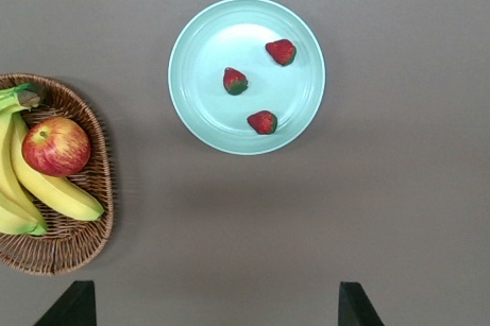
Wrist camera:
What planar nudge makes the fingers point straight at the plate @ (193,104) (centimeters)? Number only. Count left and down as positive.
(5.7, -6.9)

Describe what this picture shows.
A light turquoise plate with three strawberries sits near a wicker basket holding bananas and a red apple, with the dark tips of a gripper at the bottom edge.

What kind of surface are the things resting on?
A plain grey surface.

Straight-line distance, gripper fingertips to the strawberries @ (281,53) (centimeters)? Number only.
38.5

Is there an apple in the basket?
Yes, a red one.

